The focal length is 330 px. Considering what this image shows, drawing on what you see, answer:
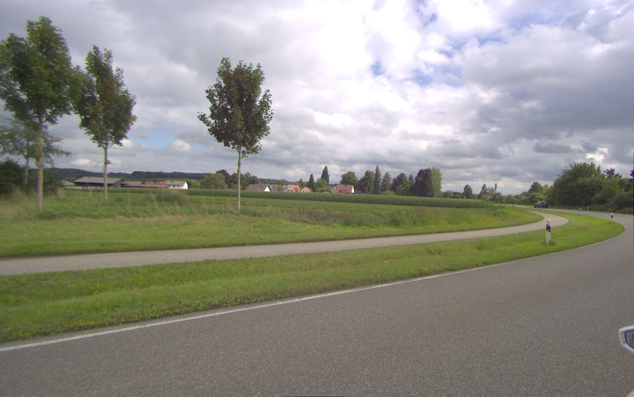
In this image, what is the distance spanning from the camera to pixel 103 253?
888 cm

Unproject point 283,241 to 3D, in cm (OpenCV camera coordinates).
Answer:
(-138, 147, 1238)

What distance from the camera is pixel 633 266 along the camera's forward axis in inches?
318

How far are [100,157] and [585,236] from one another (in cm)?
2372

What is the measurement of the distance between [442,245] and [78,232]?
40.0 feet

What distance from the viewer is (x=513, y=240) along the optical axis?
45.2ft

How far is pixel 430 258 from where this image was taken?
874 cm

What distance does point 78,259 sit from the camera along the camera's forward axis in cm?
799

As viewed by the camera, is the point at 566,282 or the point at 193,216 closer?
the point at 566,282

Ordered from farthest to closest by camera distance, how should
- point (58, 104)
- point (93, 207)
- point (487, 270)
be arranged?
1. point (93, 207)
2. point (58, 104)
3. point (487, 270)

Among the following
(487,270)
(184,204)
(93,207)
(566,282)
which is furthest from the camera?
(184,204)

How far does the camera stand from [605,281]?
6509mm

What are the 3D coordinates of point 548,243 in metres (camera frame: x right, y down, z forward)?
(8.29, 1.50, 11.78)

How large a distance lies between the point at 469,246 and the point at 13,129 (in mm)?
25434

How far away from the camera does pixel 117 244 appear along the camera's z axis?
963 cm

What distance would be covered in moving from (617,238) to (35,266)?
2167 centimetres

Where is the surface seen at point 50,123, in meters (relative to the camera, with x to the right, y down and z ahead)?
(-9.83, -2.73, 11.90)

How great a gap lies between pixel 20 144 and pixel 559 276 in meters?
27.4

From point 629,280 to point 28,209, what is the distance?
1772cm

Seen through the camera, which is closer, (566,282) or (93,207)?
(566,282)

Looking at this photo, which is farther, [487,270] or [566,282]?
[487,270]

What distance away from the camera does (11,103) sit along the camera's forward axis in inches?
440

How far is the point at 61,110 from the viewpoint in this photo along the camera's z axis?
1220 centimetres
